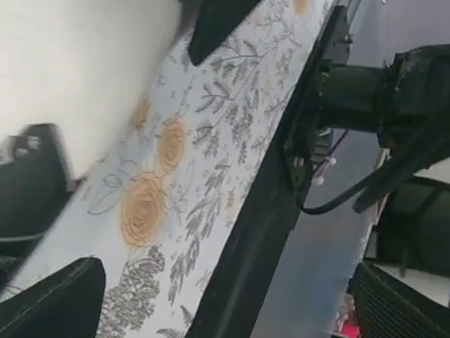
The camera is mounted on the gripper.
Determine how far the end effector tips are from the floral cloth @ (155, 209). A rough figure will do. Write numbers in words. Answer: One hundred forty-seven millimetres.
